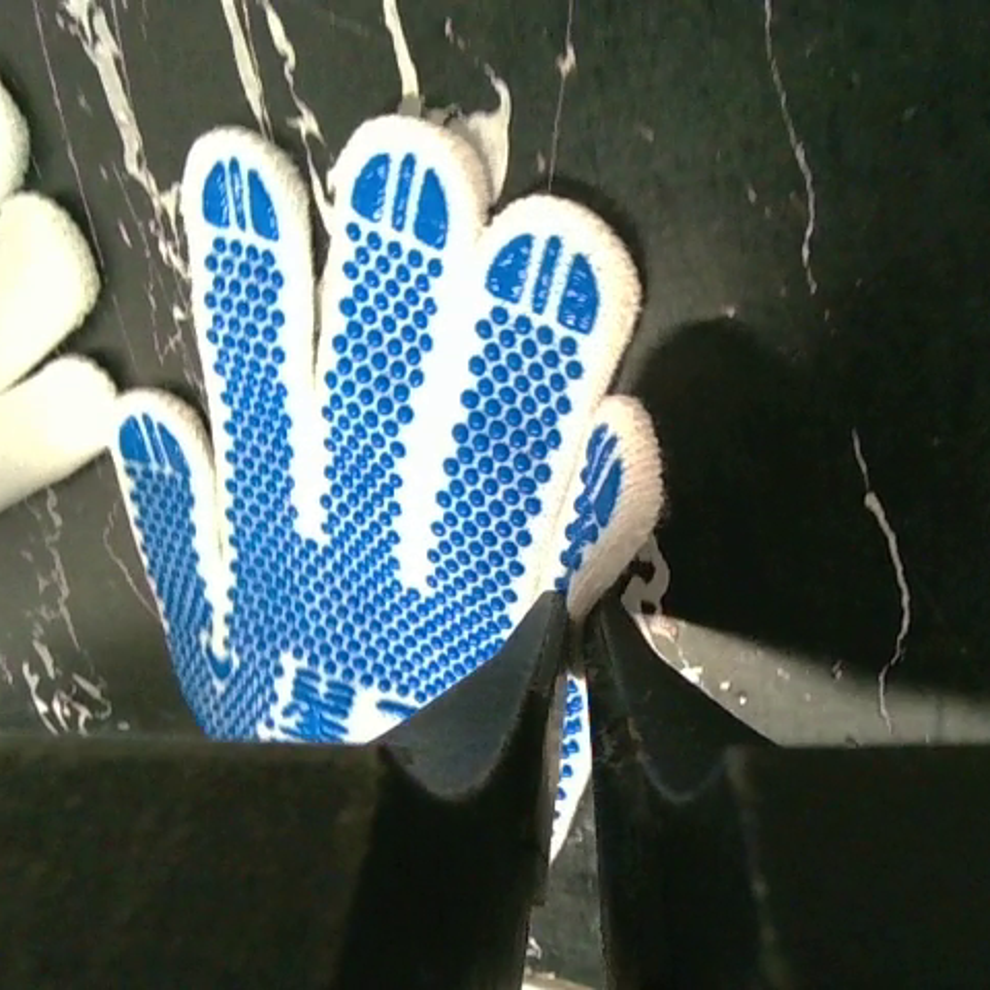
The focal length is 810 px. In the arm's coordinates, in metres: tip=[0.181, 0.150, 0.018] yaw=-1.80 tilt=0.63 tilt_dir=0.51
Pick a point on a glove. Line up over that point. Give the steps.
Glove: at (423, 463)
Where the gripper would land: (598, 591)
Error right in the picture ≈ -0.033 m
Error up in the picture ≈ 0.024 m
Picture right, in the arm's axes = (cos(yaw), sin(yaw)) = (cos(-1.80), sin(-1.80)) = (-0.227, -0.974)
Picture up, in the arm's axes = (-sin(yaw), cos(yaw)) = (0.974, -0.227)
Move = error right × picture right + error up × picture up = -0.033 × (-0.227, -0.974) + 0.024 × (0.974, -0.227) = (0.031, 0.027) m
Target = tip + move = (0.181, 0.150) + (0.031, 0.027) = (0.212, 0.177) m
Length of the move = √(0.031² + 0.027²) = 0.041 m
Lined up already (within 0.02 m)? 0.041 ≥ 0.02, so no
